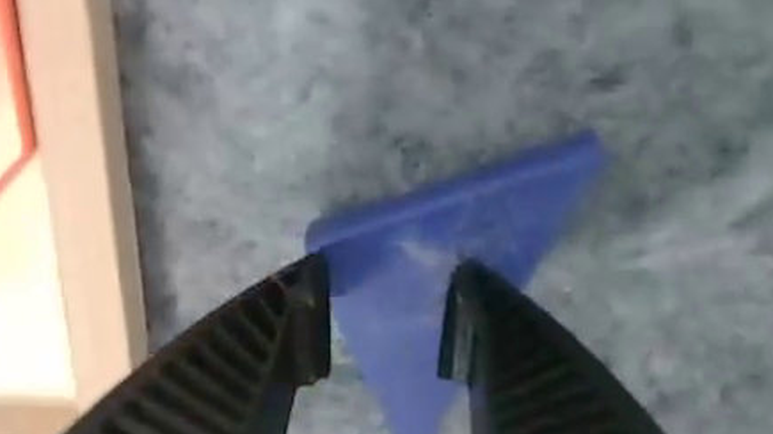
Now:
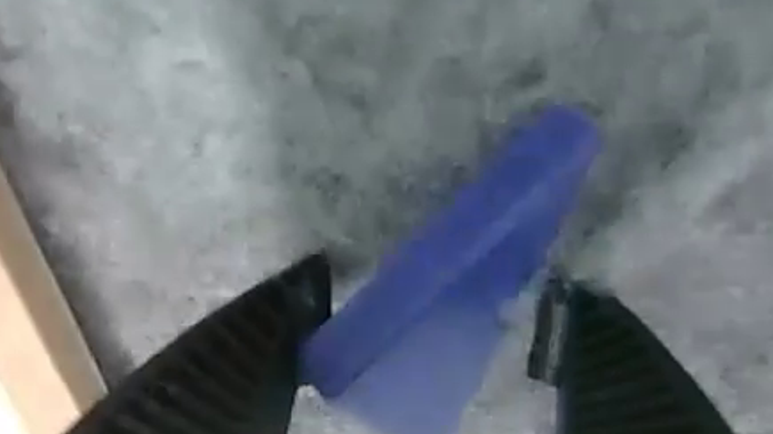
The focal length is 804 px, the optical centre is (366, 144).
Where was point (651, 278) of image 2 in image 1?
[676, 287]
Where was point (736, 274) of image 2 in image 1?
[750, 294]
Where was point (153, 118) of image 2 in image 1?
[273, 61]
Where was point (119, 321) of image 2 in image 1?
[176, 257]
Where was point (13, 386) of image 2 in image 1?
[74, 297]
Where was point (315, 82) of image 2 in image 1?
[427, 52]
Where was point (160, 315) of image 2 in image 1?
[220, 257]
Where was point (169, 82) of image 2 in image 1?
[298, 30]
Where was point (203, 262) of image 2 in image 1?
[277, 209]
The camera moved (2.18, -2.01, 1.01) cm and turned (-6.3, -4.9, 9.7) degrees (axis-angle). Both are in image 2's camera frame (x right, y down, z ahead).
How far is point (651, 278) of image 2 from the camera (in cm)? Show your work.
Match in image 1: (676, 287)
Lens distortion: small
Without the rotation = (676, 287) rotated by (6.3, 4.9, -9.7) degrees = (767, 140)
Shift in y = 140 - 278 = -138 px
Pixels from centre = 140 - 144 = -4 px
Depth = (focal length · move down - pixels from centre · move ahead) / shift = (804 · (-2.01) - (-4) · 1.01) / (-138) = (-1616.04 - (-4.04)) / (-138) = -1612 / (-138) = 11.7 cm
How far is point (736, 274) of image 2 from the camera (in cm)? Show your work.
Match in image 1: (750, 294)
Lens distortion: small
Without the rotation = (750, 294) rotated by (6.3, 4.9, -9.7) degrees = (847, 134)
Shift in y = 134 - 274 = -140 px
Pixels from centre = 134 - 144 = -10 px
Depth = (focal length · move down - pixels from centre · move ahead) / shift = (804 · (-2.01) - (-10) · 1.01) / (-140) = (-1616.04 - (-10.1)) / (-140) = -1605.94 / (-140) = 11.5 cm
